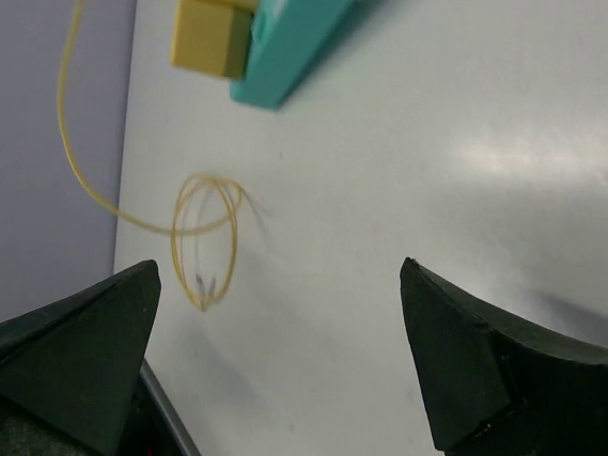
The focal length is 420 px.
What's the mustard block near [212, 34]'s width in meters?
0.045 metres
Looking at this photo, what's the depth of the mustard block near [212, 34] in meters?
0.254 metres
